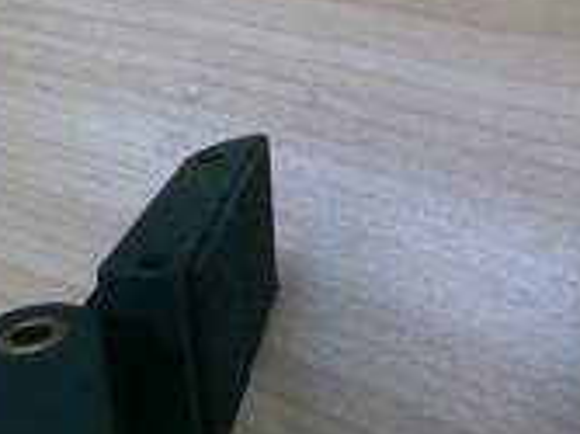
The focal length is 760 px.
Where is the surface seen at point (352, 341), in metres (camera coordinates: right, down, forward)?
(0.009, 0.018, 0.108)

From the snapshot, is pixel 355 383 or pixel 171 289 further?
pixel 355 383

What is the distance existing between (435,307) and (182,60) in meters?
0.061

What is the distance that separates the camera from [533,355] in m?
0.104

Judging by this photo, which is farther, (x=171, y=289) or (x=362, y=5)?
(x=362, y=5)

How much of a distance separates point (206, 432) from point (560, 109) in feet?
0.258

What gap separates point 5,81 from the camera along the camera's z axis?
0.444ft

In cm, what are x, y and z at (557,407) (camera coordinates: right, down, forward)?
(3.7, 2.6, 10.0)

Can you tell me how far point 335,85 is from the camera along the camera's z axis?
0.127 metres

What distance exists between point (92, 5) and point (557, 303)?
0.096m

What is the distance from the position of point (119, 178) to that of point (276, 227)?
26mm

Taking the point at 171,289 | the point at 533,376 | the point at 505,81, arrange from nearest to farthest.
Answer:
the point at 171,289 → the point at 533,376 → the point at 505,81

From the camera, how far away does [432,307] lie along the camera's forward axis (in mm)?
109

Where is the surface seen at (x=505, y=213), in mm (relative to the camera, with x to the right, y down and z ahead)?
(33, 0, 113)

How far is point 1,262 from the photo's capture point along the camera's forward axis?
0.395 ft

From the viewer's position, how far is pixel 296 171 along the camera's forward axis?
0.397 feet

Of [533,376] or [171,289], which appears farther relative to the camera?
[533,376]

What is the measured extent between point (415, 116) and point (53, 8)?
0.225 feet

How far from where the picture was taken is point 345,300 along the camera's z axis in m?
0.111

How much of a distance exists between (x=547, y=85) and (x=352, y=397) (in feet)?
0.198

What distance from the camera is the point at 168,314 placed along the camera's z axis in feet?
0.226

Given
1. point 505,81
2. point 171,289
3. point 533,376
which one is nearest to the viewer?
point 171,289

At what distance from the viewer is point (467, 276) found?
0.110 meters
